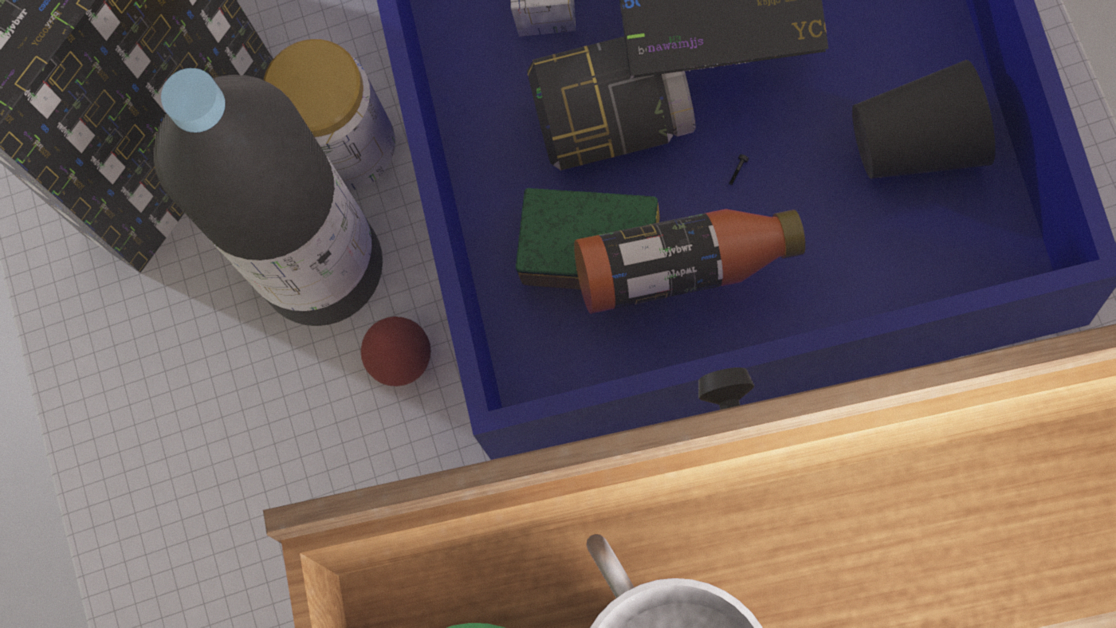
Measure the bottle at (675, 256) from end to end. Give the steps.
Actual size: about 14.8 cm
Opposite edges: (579, 277), (803, 230)
Apparent size = sqrt((803 - 579)^2 + (277 - 230)^2) = 229 px
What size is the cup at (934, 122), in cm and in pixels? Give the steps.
Actual size: about 8.8 cm
Opposite edges: (856, 143), (989, 109)
Apparent size = sqrt((989 - 856)^2 + (143 - 109)^2) = 137 px
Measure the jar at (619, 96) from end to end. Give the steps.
Actual size: about 9.9 cm
Opposite edges: (538, 117), (686, 79)
Apparent size = sqrt((686 - 538)^2 + (117 - 79)^2) = 153 px
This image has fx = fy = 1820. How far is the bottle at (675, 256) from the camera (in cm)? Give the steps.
Depth = focal length * actual size / apparent size = 1820 * 14.8 / 229 = 117.6 cm
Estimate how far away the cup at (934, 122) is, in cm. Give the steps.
Depth = focal length * actual size / apparent size = 1820 * 8.8 / 137 = 116.9 cm
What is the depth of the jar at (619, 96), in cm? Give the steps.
Depth = focal length * actual size / apparent size = 1820 * 9.9 / 153 = 117.8 cm
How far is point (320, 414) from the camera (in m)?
1.231
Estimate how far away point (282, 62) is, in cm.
117.4
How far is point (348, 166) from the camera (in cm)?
122.2
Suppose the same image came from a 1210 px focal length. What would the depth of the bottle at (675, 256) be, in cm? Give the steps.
Depth = focal length * actual size / apparent size = 1210 * 14.8 / 229 = 78.2 cm
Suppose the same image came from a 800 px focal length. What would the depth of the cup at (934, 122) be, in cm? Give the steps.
Depth = focal length * actual size / apparent size = 800 * 8.8 / 137 = 51.4 cm
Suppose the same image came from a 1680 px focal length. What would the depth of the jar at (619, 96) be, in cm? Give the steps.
Depth = focal length * actual size / apparent size = 1680 * 9.9 / 153 = 108.7 cm
